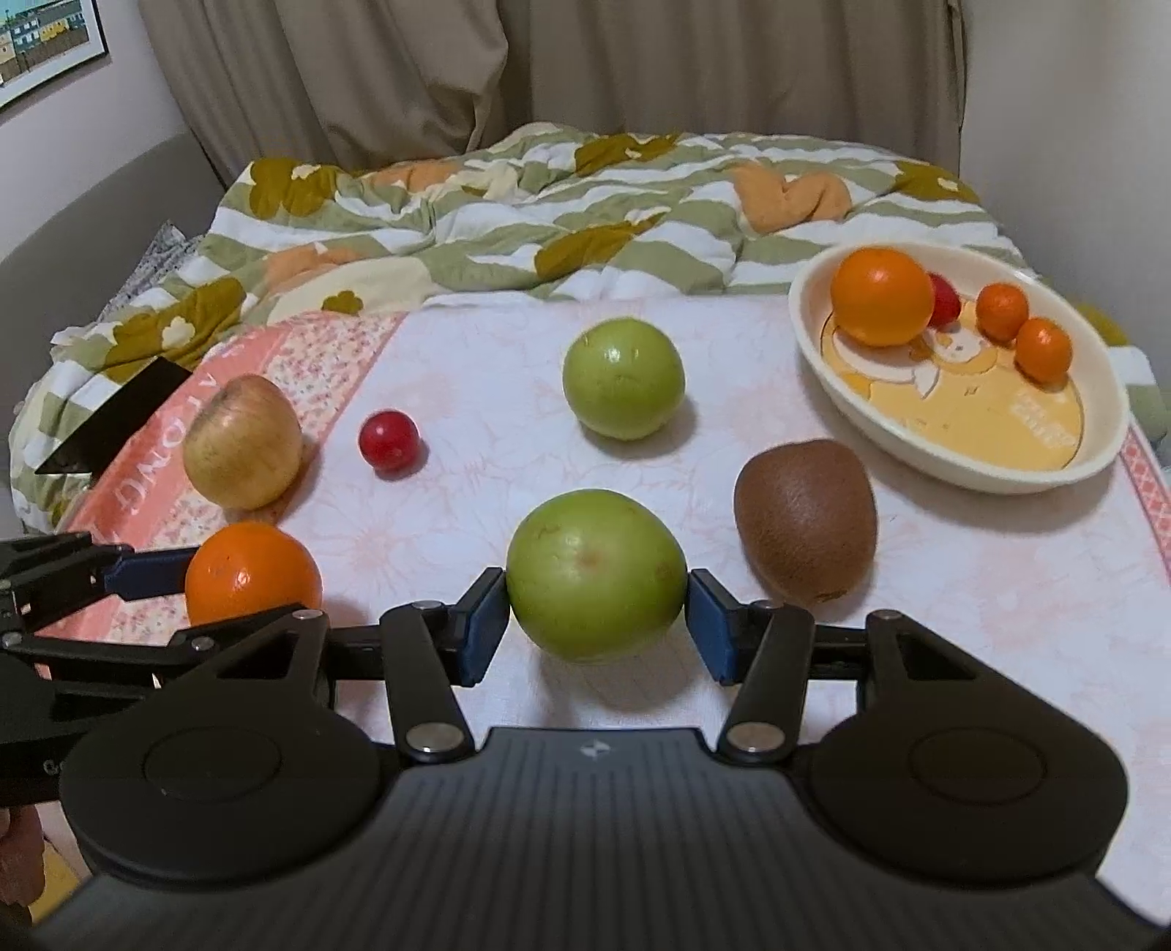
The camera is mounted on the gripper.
(1) If a robot misplaced the green apple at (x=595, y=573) onto the small red fruit at (x=388, y=440)'s location, which direction in the image fixes it, left or right?
Solution: Right.
(2) When adding a border on one side to centre the small red fruit at (x=388, y=440), which side is left without a border, right or left?
Solution: Right.
(3) If a robot cleared objects in order of distance from the camera, farthest first, would the small red fruit at (x=388, y=440) be cleared before the green apple?
Solution: Yes.
